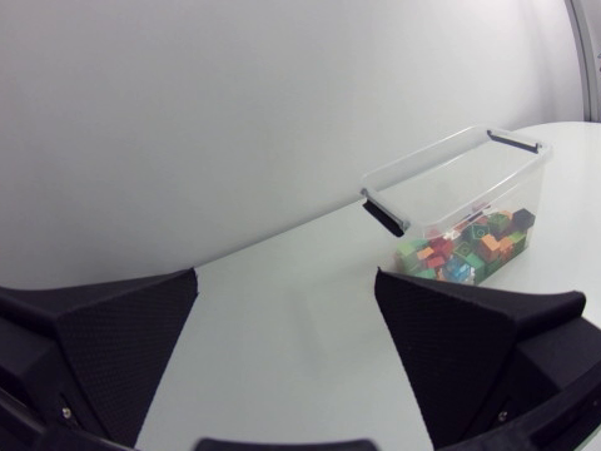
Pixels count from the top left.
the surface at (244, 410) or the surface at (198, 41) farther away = surface at (198, 41)
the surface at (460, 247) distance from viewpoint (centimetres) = 30
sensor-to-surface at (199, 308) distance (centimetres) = 59
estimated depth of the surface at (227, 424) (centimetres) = 32
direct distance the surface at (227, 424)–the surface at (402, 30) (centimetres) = 90
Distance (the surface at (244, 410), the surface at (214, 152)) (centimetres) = 55
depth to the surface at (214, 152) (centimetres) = 64
